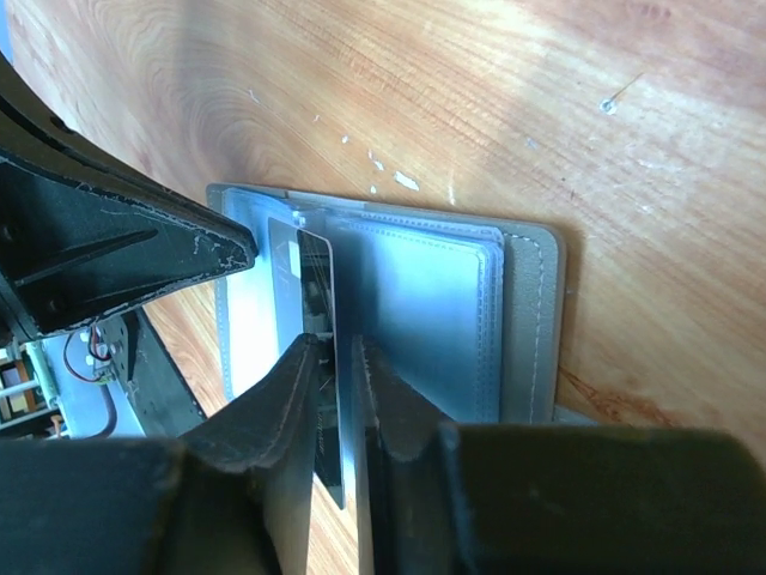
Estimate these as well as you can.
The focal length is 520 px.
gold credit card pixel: not in view
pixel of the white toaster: no white toaster in view
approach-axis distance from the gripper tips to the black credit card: 21mm
